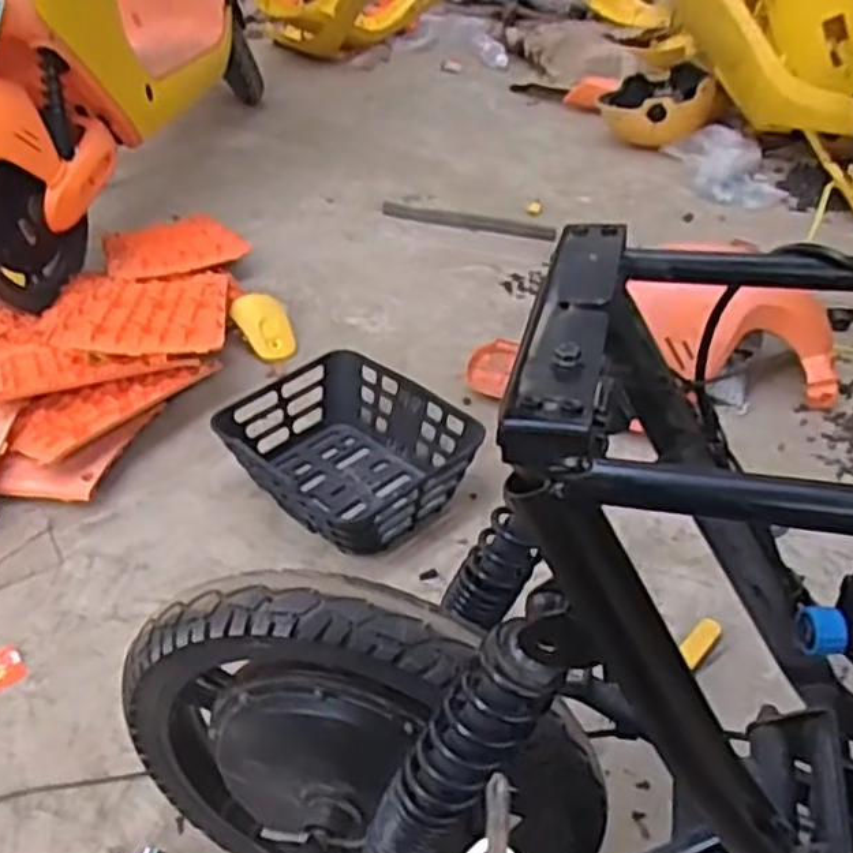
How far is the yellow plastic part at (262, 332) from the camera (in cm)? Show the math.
Edges: (244, 293), (286, 360)
Physical size ~ 14.0 cm
Size in pixels = sqrt((286 - 244)**2 + (360 - 293)**2) = 79 px
Focal length ~ 870 px
Depth = focal length * physical size / size in pixels = 870 * 14.0 / 79 = 154.2 cm
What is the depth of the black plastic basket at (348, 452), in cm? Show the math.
Edges: (251, 391), (441, 510)
Physical size ~ 31.7 cm
Size in pixels = sqrt((441 - 251)**2 + (510 - 391)**2) = 224 px
Depth = focal length * physical size / size in pixels = 870 * 31.7 / 224 = 123.1 cm
